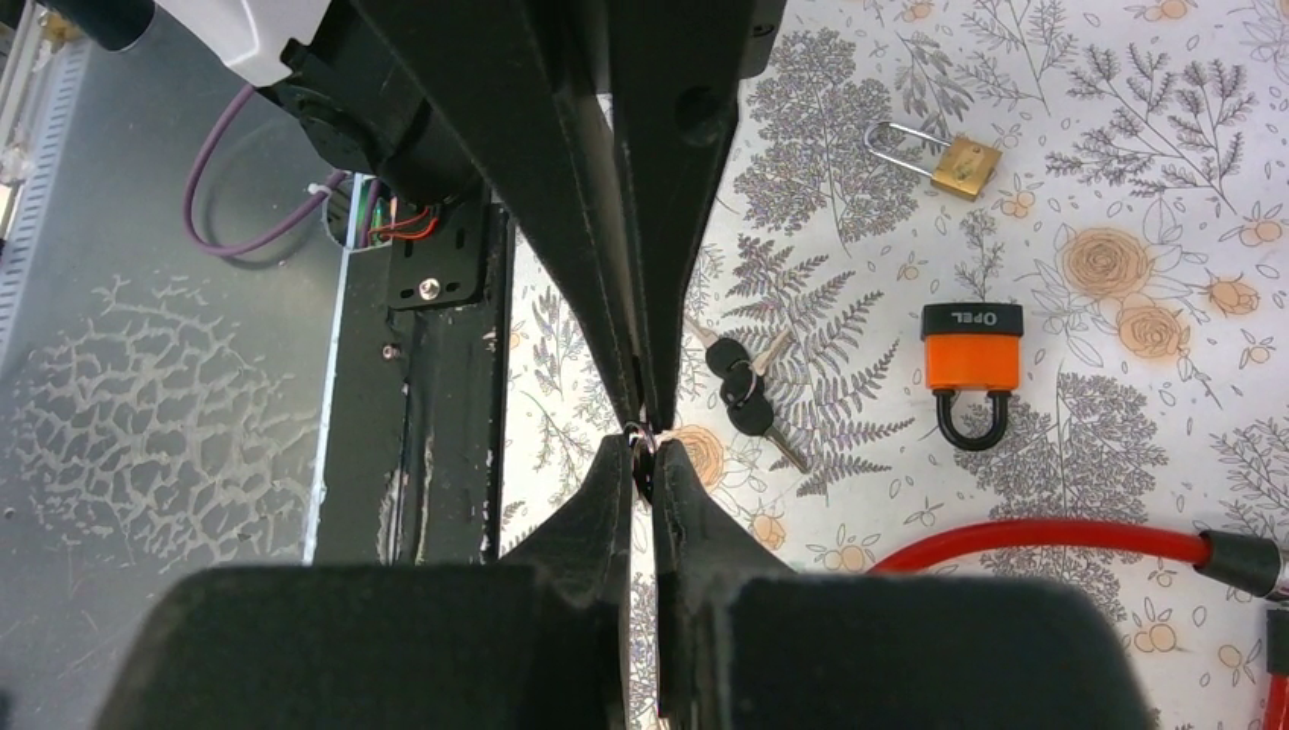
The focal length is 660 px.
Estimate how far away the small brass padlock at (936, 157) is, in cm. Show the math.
True span ≈ 7.6 cm
Endpoints: (865, 130), (989, 177)
Span in the image = √((989 − 865)² + (177 − 130)²) = 133 px
Distance from the camera = focal length × true span / span in the image = 660 × 7.6 / 133 = 37.7 cm
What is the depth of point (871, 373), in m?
0.350
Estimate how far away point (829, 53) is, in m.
0.411
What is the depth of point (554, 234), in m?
0.112
